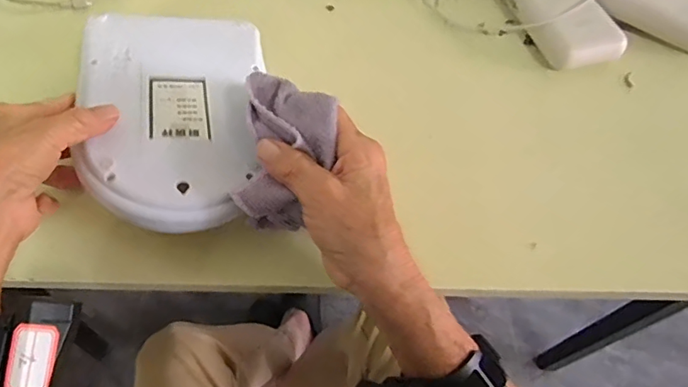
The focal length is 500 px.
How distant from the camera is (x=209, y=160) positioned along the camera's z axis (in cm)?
35.1

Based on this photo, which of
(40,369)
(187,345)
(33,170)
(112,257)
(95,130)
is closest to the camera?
(40,369)

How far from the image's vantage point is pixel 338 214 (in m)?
0.30

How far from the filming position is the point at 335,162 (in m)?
0.33

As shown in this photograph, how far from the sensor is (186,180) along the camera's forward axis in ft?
1.10

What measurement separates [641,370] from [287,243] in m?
1.04

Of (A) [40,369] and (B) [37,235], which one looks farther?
(B) [37,235]

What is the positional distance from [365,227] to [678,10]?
0.38 metres

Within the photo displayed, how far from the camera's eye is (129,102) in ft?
1.20

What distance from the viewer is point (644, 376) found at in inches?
45.11

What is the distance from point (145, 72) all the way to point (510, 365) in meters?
0.98

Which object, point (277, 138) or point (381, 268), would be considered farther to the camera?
point (277, 138)

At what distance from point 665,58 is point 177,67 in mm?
437

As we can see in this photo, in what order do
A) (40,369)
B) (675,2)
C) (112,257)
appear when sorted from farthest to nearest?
(675,2) → (112,257) → (40,369)

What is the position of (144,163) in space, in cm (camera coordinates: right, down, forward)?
(-14.1, -2.1, 33.2)

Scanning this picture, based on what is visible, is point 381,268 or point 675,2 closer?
point 381,268

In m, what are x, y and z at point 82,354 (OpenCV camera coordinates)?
(-0.543, 0.333, 0.955)

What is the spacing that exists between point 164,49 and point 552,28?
1.112 feet

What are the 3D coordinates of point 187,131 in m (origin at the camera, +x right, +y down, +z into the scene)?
(-0.120, -0.047, 0.366)

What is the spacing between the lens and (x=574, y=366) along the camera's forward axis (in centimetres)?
113.4

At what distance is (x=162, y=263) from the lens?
36.0 cm

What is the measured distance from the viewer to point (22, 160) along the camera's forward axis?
26.9 centimetres

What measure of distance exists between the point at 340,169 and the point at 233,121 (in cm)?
10.9
